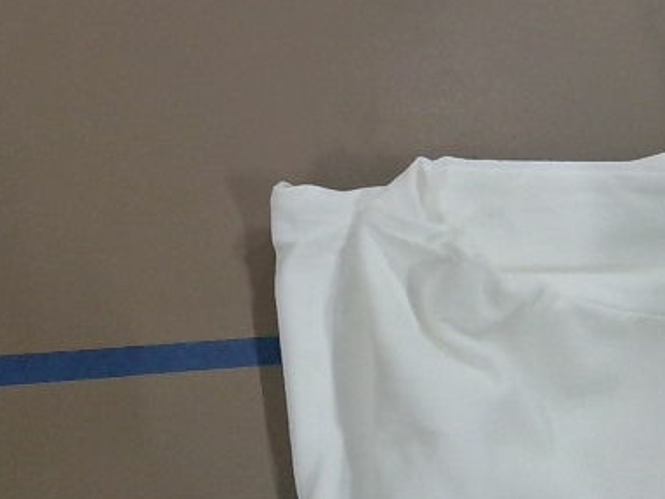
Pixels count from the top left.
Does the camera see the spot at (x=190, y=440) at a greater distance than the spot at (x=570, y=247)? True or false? false
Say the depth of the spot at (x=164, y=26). 0.314 m
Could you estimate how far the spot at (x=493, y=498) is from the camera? 0.289 m
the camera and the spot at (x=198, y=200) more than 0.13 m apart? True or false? true
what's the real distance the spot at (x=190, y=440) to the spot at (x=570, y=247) 0.163 m
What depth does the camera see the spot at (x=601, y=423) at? 0.306 m
